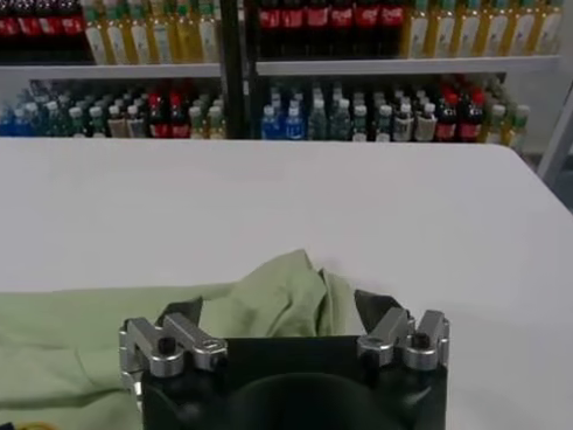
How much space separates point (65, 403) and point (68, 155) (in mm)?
398

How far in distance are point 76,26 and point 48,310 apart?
1190mm

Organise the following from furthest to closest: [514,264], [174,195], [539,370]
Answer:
[174,195], [514,264], [539,370]

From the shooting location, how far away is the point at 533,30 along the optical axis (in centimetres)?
112.0

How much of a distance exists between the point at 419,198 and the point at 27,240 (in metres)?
0.428

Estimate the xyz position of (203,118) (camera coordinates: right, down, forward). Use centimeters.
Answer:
(-28.8, -33.2, 132.9)

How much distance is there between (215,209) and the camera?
0.432 meters

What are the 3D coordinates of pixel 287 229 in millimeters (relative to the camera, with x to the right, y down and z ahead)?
(1, 15, 402)

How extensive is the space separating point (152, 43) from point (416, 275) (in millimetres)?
1174

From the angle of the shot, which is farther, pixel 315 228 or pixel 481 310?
pixel 315 228

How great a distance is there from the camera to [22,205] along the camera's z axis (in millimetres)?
442

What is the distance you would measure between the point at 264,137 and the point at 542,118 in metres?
0.908

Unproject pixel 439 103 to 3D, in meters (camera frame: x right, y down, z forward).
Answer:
(0.490, -0.358, 1.265)

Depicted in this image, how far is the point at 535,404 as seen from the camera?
0.828 feet

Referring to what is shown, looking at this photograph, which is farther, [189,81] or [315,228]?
[189,81]

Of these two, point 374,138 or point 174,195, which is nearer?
point 174,195

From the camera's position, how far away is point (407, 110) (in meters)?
1.256

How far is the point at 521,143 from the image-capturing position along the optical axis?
1.290 metres

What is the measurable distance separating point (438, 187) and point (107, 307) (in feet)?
1.234

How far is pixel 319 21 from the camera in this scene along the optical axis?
1150 mm

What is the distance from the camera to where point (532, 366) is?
275 millimetres

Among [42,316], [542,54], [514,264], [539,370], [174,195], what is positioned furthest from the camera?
[542,54]

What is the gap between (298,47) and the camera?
1.198 meters
